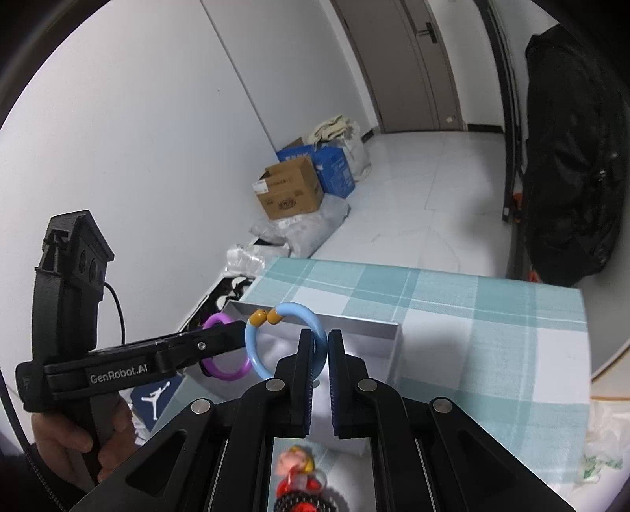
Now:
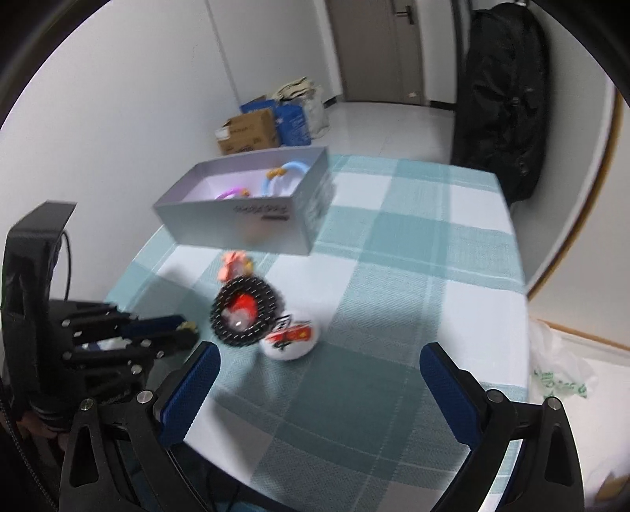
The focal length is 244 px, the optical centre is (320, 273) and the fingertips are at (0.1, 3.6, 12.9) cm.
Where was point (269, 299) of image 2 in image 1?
[332, 507]
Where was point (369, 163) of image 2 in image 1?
[444, 288]
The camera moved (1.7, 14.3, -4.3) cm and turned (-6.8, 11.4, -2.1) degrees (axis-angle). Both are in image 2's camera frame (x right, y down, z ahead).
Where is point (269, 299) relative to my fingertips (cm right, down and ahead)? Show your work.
Same point in image 1: (332, 507)
Lens distortion: too large to triangulate
Depth: about 16.8 cm
Right of the camera = (x - centre x) * depth / focal length = (269 - 320) * 16.8 / 244 = -3.5 cm
Down from the camera = (y - centre y) * depth / focal length = (299 - 273) * 16.8 / 244 = 1.8 cm
From the fingertips = (right, down, depth) - fingertips = (-3.5, 1.8, 16.8) - (0.1, 3.6, 12.9) = (-3.6, -1.8, 3.9) cm
Between the fingers? no
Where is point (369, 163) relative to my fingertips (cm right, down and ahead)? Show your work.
Same point in image 1: (444, 288)
Lens distortion: too large to triangulate
Depth: about 30.4 cm
Right of the camera: about 6.7 cm
Down from the camera: about -15.1 cm
From the fingertips = (right, down, depth) - fingertips = (6.7, -15.1, 30.4) - (0.1, 3.6, 12.9) = (6.6, -18.7, 17.5) cm
Between the fingers? no
